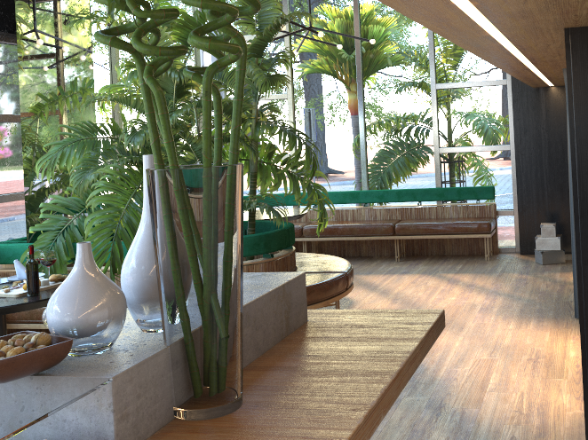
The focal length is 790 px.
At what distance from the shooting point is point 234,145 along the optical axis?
1.72 metres

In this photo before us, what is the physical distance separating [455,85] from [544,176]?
159 centimetres

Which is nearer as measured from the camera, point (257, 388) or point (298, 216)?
point (257, 388)

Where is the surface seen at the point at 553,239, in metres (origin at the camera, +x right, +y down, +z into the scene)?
(2.89, 0.23, 8.62)

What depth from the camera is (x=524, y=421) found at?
14.1 ft

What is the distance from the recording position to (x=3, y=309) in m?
4.74

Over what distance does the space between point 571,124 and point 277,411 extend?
84.6 inches

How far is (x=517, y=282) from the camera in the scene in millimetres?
7856

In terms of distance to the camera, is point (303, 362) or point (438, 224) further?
point (438, 224)

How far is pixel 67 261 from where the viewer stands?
654 centimetres

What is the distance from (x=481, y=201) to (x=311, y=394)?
8.28 meters

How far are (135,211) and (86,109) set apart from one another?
1717mm

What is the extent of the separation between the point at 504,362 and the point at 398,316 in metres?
3.18

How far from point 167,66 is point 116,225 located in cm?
505

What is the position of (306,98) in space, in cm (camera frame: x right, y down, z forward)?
(16, -160, 1040)

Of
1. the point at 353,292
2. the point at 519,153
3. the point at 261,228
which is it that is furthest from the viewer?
the point at 519,153

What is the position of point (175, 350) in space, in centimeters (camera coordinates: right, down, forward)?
(-24, 26, 170)

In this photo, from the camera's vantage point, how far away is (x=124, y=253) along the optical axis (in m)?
6.49

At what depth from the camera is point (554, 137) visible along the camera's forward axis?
9101 millimetres

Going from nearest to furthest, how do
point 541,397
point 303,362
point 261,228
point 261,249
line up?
point 303,362, point 541,397, point 261,249, point 261,228

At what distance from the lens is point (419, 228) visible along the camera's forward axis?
9.39 m

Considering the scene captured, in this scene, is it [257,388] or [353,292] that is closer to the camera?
[257,388]

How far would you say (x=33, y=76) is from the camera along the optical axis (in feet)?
22.8
